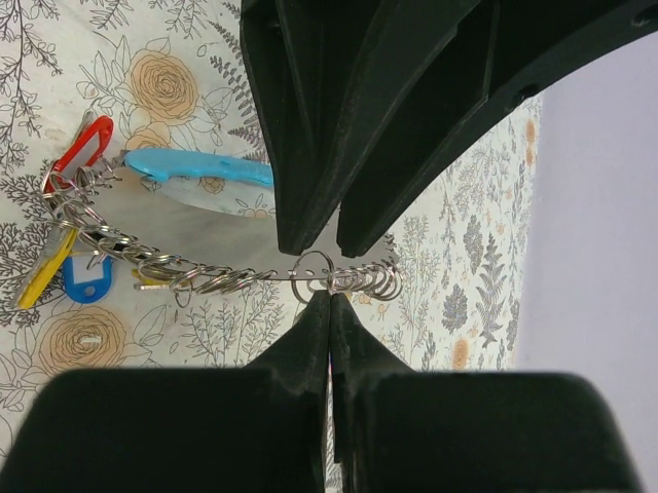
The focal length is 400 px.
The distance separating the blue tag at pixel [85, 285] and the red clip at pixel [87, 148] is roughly 67 millimetres.
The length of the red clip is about 38 millimetres.
